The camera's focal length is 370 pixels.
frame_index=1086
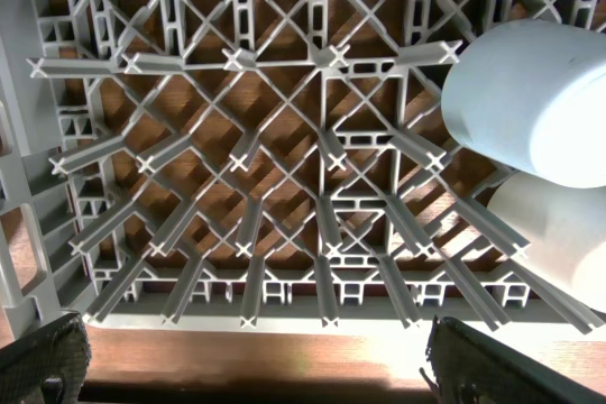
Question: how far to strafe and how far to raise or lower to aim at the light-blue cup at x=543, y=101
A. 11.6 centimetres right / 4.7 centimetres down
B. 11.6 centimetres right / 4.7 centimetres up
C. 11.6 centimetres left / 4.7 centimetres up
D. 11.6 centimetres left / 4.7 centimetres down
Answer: B

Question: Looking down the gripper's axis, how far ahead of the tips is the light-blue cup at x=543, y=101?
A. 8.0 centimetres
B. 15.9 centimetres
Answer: A

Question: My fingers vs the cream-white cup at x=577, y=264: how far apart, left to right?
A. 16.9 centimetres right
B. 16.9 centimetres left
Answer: A

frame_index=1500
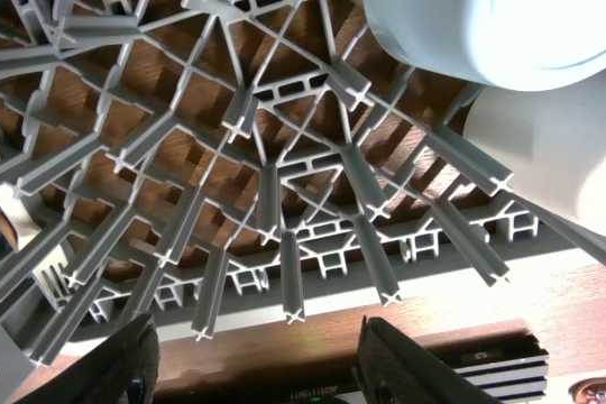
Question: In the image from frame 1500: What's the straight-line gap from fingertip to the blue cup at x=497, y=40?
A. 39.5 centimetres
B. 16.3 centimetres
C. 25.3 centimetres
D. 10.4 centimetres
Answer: D

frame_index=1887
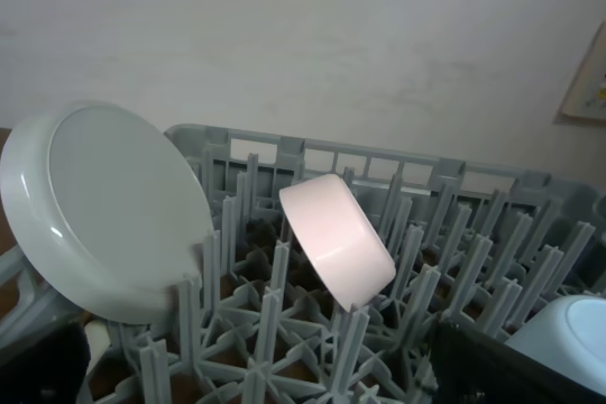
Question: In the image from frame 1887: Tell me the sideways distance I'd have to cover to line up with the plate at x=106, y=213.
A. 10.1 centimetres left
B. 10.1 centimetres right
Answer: A

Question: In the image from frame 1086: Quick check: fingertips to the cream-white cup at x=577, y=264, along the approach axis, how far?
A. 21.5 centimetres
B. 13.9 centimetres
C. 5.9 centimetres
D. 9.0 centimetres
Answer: D

